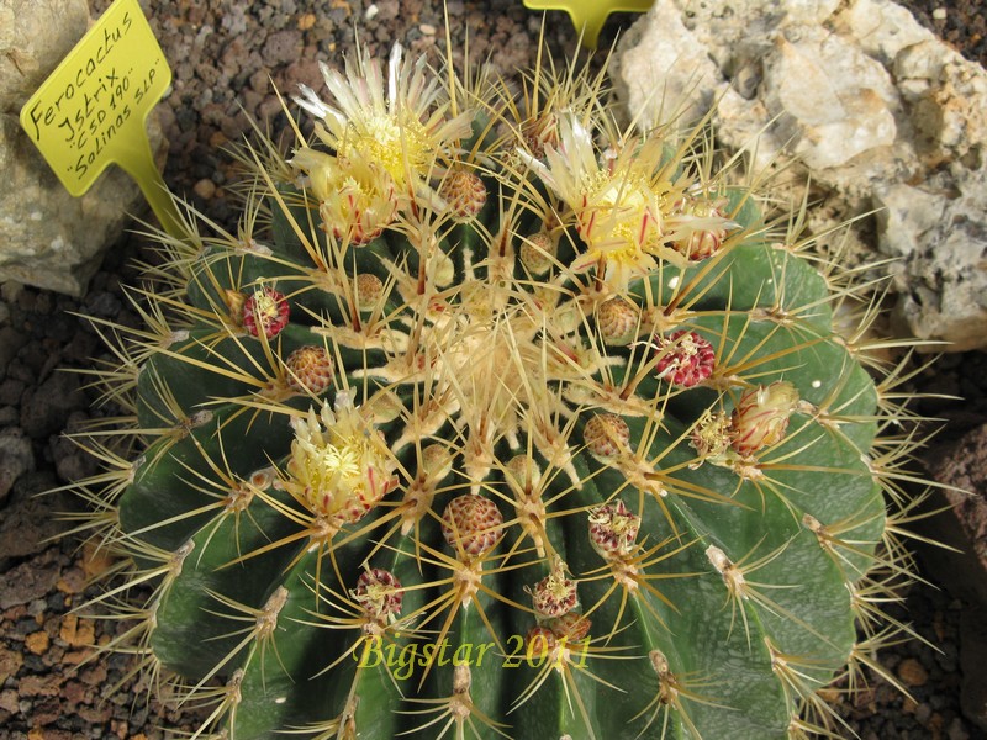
The physical length of the yellow flower at (388, 117) comes to roughly 1.9 inches.
From where the picture was taken, the brown scaly bud at (763, 417) is about 14.4 inches away.
A grasp on the brown scaly bud at (763, 417) requires a jaw opening of about 0.6 inches.
